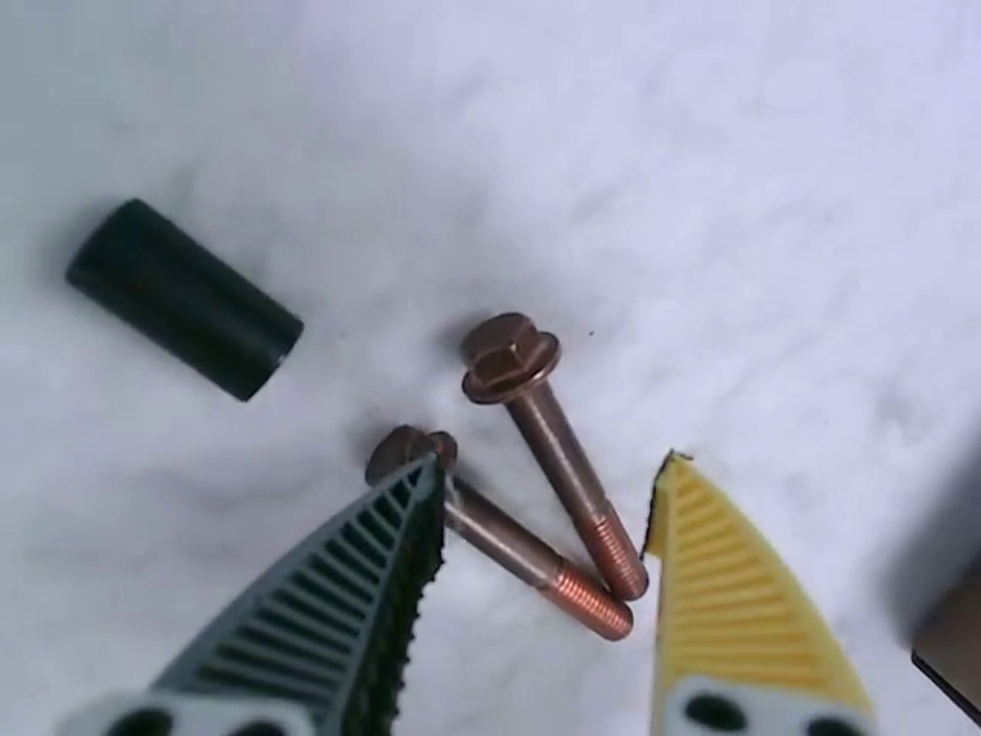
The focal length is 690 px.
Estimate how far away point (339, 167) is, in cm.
11.8
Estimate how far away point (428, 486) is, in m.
0.112
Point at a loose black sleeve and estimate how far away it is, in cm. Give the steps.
Pixel: (186, 299)
Opposite edges: (155, 342), (214, 257)
Size in the image = sqrt((214 - 155)^2 + (342 - 257)^2) = 103 px
Actual size ≈ 1.7 cm
Depth = focal length * actual size / size in the image = 690 * 1.7 / 103 = 11.4 cm
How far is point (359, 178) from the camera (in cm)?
11.9
